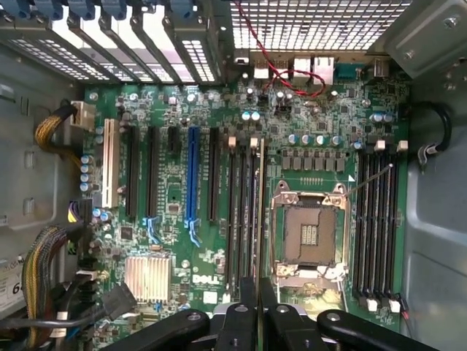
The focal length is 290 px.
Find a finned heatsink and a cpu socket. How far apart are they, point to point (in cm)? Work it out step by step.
Finned heatsink: at (147, 278), depth ≈ 28.3 cm
Cpu socket: at (308, 234), depth ≈ 28.0 cm
Gap across the image ≈ 16.4 cm
Depth gap = 28.3 − 28.0 = 0.3 cm
Total distance = √(gap across the image² + depth gap²) = √(16.4² + 0.3²) = 16.4 cm
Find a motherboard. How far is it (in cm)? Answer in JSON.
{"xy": [168, 220], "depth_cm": 29.0}
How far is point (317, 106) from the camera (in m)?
0.278
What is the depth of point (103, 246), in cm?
29.3
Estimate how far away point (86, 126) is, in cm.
27.8
